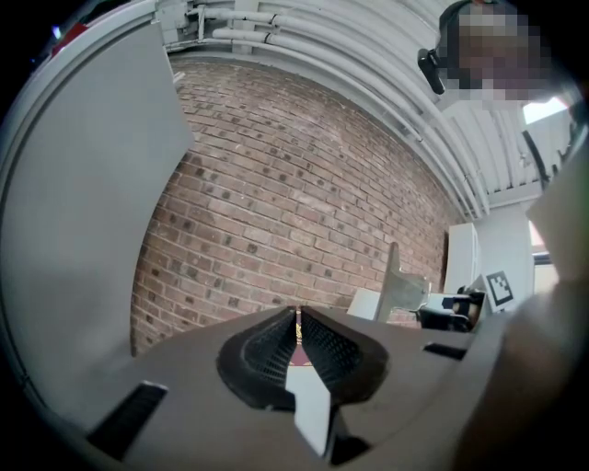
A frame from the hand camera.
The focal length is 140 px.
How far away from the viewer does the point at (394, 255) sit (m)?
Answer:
0.221 m.
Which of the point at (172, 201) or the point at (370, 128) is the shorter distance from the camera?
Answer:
The point at (172, 201).
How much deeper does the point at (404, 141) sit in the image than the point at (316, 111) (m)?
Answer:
0.280 m.
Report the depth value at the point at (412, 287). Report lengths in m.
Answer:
0.179 m.
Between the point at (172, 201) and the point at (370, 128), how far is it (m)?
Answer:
1.386 m.
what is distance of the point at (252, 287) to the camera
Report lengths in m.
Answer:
0.535 m.
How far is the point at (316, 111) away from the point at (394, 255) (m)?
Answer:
0.993 m.
